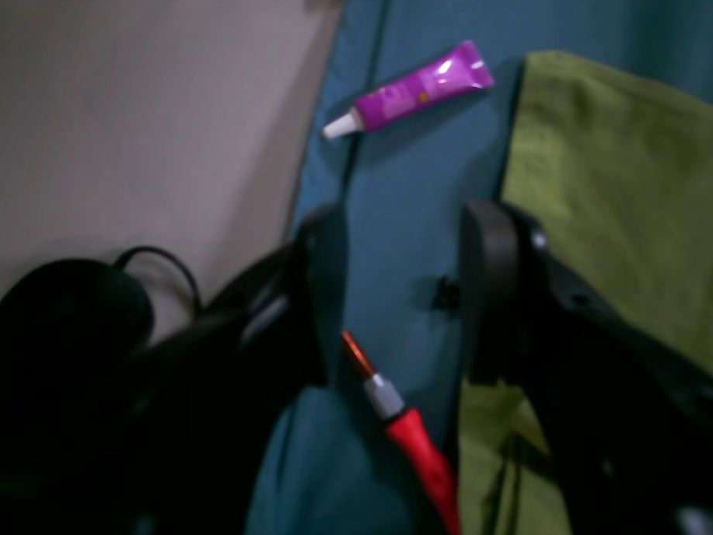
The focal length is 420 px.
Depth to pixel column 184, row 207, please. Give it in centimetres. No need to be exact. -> 22 centimetres, roughly.
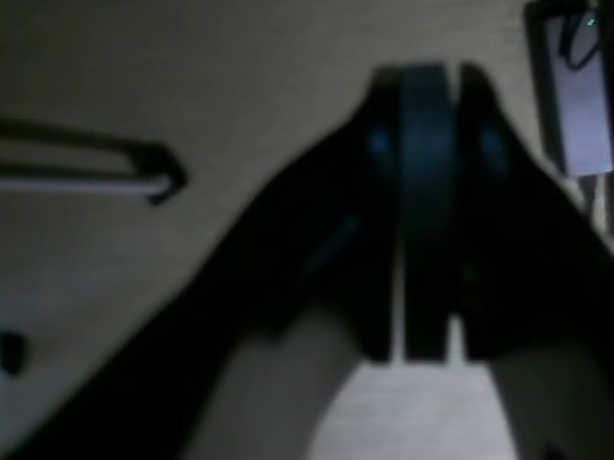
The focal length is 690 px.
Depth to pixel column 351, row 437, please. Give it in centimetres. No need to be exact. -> 110 centimetres, roughly.
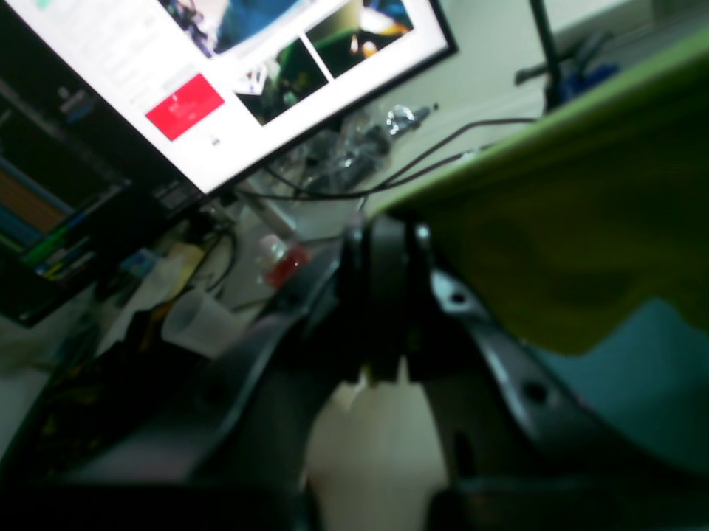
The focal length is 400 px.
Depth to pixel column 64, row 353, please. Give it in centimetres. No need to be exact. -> 109 centimetres, roughly.
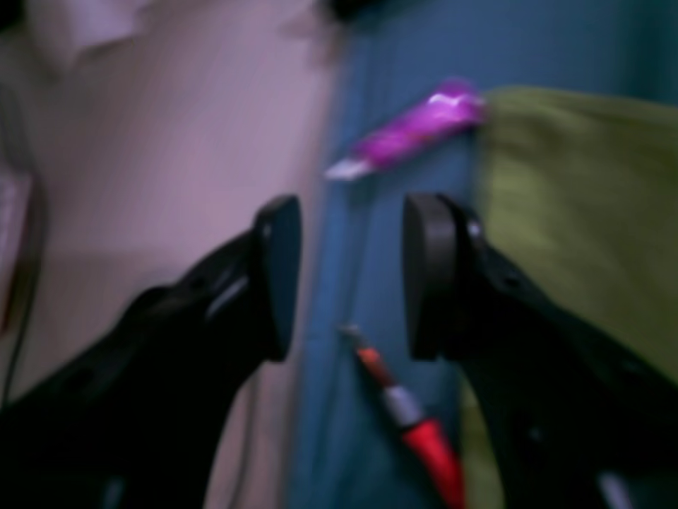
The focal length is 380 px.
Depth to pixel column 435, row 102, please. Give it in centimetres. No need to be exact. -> 20 centimetres, roughly.
